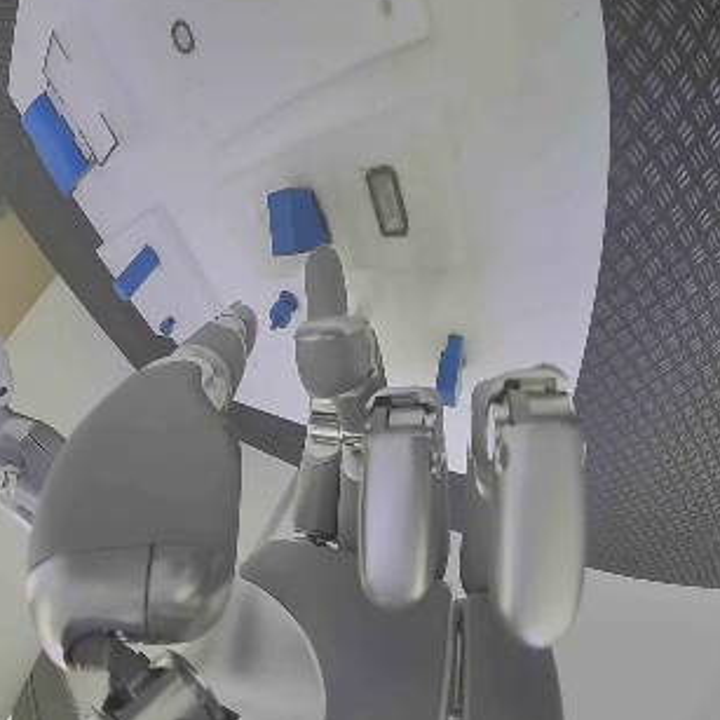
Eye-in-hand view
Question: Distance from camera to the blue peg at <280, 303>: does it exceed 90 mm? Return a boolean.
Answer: true

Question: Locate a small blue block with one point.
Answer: <296, 219>

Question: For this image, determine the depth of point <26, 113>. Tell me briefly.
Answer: Around 111 mm.

